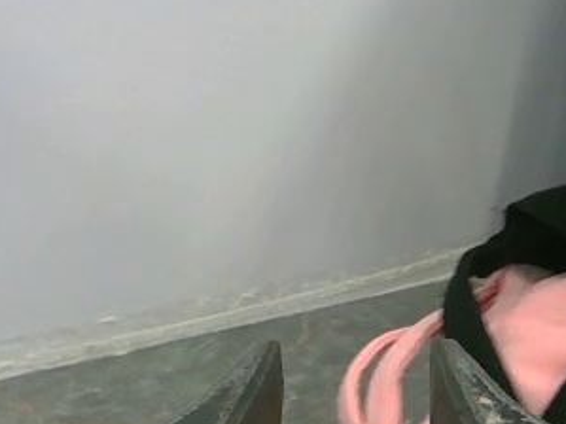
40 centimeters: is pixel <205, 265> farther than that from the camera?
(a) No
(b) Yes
b
